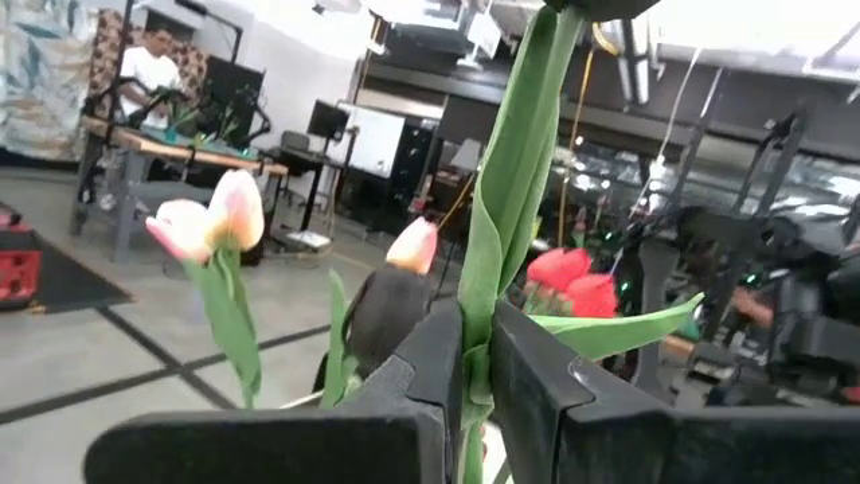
**If the image were rotated 180 degrees, which side of the red tulip located at <559, 266> would the orange tulip located at <195, 229> be on, left or right?**
right

**Would a student be correct in claiming the camera is closer to the orange tulip located at <195, 229> than to the red tulip located at <559, 266>?**
yes

**Which side should I shove the orange tulip located at <195, 229> from, left or right, so it slides out of the frame across the closer side edge?**
right

